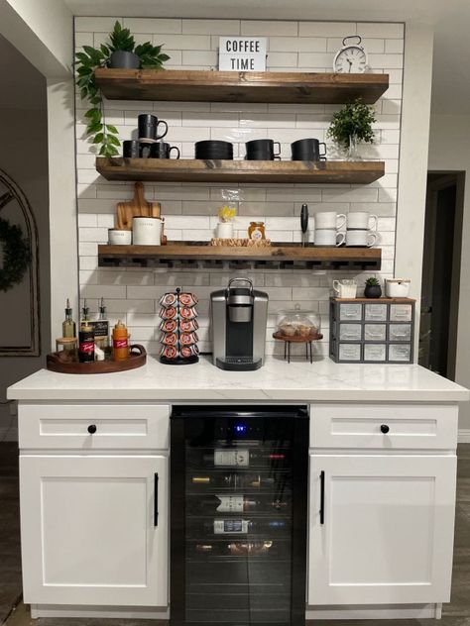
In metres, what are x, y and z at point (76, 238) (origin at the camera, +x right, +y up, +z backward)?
(-0.81, 0.38, -2.45)

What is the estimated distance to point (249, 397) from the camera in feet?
5.96

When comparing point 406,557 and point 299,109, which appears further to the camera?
point 299,109

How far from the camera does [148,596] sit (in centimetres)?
188

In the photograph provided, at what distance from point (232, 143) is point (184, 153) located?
0.81ft

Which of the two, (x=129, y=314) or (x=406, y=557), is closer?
(x=406, y=557)

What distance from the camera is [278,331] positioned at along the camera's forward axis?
230 centimetres

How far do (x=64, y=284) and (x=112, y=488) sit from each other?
3.61 feet

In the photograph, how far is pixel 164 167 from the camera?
7.11 ft

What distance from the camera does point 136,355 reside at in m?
2.27

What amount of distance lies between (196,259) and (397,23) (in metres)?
1.56

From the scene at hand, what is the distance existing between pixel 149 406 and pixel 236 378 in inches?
14.9

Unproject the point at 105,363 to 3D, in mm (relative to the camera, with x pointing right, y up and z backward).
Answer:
(-563, -218, -2068)

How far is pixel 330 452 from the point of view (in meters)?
1.85

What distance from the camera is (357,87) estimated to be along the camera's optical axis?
7.16 ft

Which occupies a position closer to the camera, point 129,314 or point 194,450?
point 194,450

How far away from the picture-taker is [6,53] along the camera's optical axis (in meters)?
2.65

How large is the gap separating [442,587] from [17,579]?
72.9 inches

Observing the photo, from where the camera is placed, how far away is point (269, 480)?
187cm

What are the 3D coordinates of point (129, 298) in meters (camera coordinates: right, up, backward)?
(-0.55, 0.07, -2.48)

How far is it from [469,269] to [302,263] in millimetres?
2136
